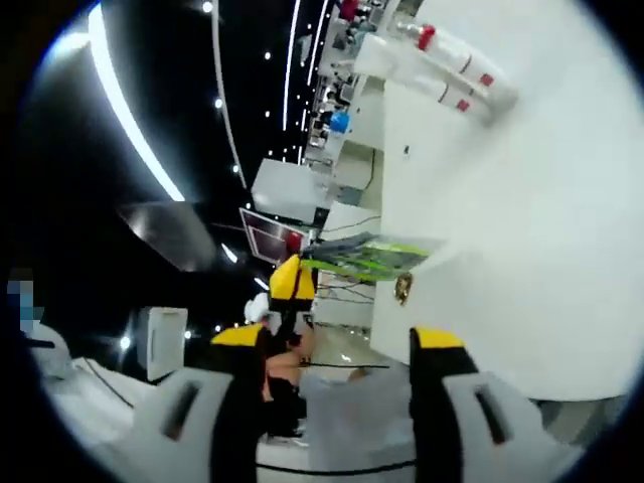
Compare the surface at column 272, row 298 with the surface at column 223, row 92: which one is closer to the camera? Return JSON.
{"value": "surface at column 272, row 298"}
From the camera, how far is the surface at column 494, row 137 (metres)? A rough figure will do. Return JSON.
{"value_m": 0.2}
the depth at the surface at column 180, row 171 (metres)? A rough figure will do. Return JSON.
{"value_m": 2.3}
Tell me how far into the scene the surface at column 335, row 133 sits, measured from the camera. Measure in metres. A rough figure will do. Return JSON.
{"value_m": 3.2}
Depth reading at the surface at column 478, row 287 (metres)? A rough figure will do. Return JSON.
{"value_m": 0.2}
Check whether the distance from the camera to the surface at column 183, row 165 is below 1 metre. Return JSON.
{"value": false}
